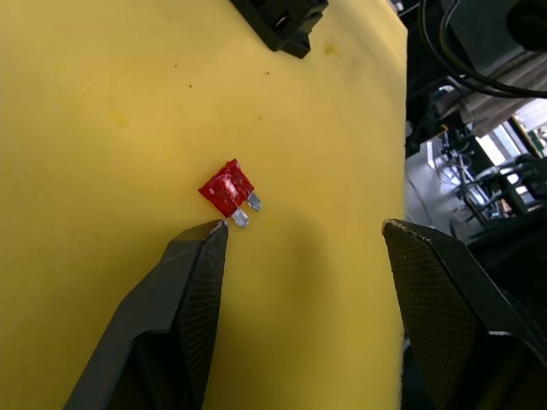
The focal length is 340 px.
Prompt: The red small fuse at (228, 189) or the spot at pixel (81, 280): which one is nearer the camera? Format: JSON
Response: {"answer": "spot at pixel (81, 280)"}

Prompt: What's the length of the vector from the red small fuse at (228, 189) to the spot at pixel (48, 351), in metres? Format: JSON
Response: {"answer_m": 0.062}

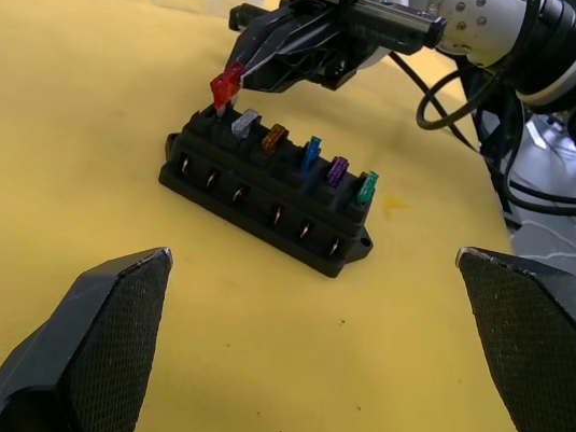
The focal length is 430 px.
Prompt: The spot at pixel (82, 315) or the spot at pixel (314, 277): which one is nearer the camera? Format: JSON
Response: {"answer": "spot at pixel (82, 315)"}

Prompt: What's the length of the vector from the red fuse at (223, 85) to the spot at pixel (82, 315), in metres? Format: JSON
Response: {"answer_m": 0.132}

